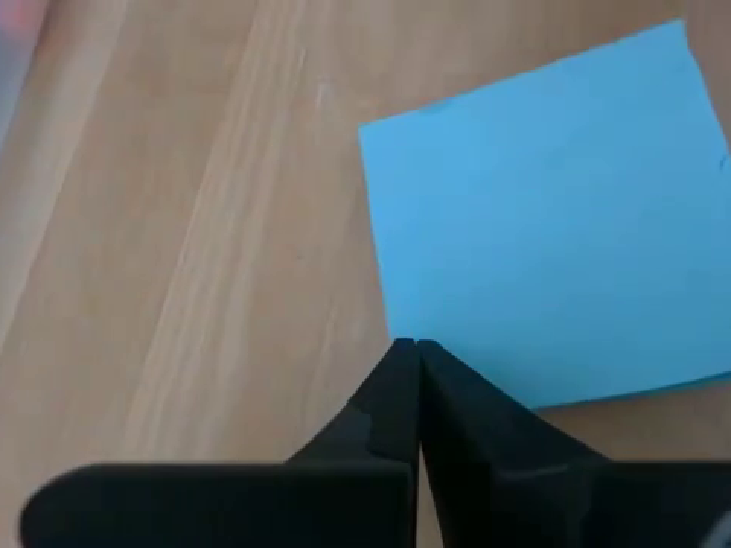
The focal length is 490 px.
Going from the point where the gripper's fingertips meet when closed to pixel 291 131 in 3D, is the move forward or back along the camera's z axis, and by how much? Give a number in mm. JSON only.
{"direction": "forward", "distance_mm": 23}

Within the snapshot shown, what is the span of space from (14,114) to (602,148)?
17.0 cm

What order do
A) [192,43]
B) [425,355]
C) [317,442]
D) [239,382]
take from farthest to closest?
1. [192,43]
2. [239,382]
3. [425,355]
4. [317,442]

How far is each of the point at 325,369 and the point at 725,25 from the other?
0.404ft

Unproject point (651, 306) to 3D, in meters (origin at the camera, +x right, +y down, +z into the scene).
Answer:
(0.054, 0.006, 0.092)

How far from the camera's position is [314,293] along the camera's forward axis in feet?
0.39

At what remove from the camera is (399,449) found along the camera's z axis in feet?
0.20

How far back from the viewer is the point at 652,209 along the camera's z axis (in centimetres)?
9.5

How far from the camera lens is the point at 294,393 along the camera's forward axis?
115mm

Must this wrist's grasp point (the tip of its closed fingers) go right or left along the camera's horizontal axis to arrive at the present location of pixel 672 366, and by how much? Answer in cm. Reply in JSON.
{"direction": "right", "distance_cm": 4.4}

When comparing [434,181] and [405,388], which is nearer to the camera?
[405,388]

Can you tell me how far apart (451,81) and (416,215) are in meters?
0.04

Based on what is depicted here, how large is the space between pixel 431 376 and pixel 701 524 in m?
0.05

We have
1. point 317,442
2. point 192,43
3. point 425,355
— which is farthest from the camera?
point 192,43

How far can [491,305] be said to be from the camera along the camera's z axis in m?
0.10

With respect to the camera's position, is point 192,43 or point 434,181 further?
point 192,43

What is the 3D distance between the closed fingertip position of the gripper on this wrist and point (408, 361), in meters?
0.02

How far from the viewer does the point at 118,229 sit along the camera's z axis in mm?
137

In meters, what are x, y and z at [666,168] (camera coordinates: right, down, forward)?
(0.060, -0.021, 0.096)

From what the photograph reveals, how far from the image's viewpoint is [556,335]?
0.315ft

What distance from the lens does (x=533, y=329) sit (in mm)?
98

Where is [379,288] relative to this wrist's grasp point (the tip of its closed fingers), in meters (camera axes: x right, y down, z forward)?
(-0.009, -0.017, 0.007)

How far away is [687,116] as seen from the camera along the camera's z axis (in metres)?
0.10

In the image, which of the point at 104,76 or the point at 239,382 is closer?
the point at 239,382

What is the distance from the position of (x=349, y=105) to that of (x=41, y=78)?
10.3 cm

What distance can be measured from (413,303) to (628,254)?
0.04 metres

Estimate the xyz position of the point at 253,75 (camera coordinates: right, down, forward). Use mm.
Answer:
(-31, -56, 139)
